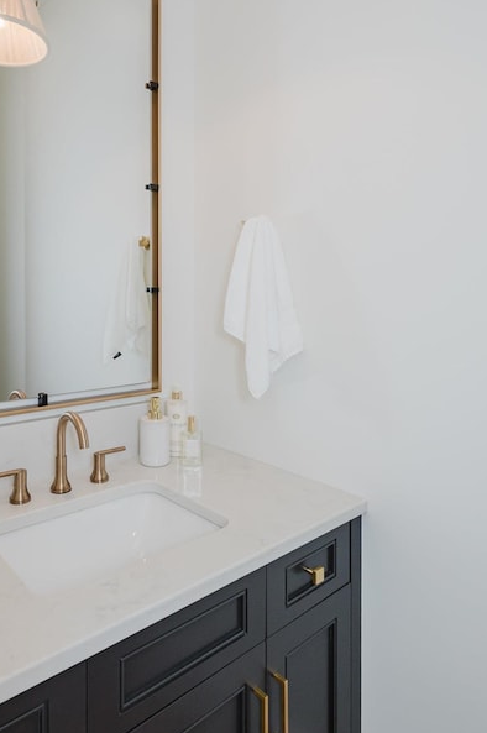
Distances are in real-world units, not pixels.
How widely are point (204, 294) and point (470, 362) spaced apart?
2.74 feet

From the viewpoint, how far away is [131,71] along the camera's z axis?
1.39m

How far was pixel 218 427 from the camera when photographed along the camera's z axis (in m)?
1.59

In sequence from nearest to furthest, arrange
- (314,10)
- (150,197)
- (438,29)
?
(438,29) → (314,10) → (150,197)

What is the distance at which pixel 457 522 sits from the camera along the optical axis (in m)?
1.10

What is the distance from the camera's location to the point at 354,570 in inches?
48.6

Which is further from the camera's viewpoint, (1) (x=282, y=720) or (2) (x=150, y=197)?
(2) (x=150, y=197)

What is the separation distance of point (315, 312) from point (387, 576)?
25.5 inches

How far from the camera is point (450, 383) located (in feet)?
3.54

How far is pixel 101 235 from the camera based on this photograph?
136cm

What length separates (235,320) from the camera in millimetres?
1361

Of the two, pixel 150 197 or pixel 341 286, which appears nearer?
pixel 341 286

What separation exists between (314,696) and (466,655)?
0.33 m

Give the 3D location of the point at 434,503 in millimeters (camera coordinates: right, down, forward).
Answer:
(398, 287, 1131)

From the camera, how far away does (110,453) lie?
4.17 feet

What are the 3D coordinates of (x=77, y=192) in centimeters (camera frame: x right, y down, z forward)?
(-47, -49, 128)

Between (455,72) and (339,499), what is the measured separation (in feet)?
3.13

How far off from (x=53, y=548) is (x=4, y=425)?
1.03ft

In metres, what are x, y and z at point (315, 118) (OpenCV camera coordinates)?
(0.18, -0.64, 1.24)

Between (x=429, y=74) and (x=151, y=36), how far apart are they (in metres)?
0.89

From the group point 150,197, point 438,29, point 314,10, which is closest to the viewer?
point 438,29

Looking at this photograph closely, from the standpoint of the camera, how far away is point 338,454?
1.29 metres
